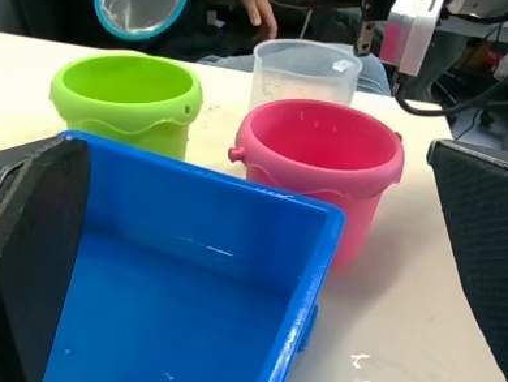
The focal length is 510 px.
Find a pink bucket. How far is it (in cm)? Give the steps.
Position in the image: (324, 150)
Edges: (268, 103), (375, 208)
Span in pixels = sqrt((375 - 268)^2 + (208 - 103)^2) = 150 px
Real span: about 11.0 cm
Depth = focal length * real span / span in pixels = 510 * 11.0 / 150 = 37.4 cm
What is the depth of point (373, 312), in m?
0.34
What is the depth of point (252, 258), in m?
0.33
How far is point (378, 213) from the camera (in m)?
0.42
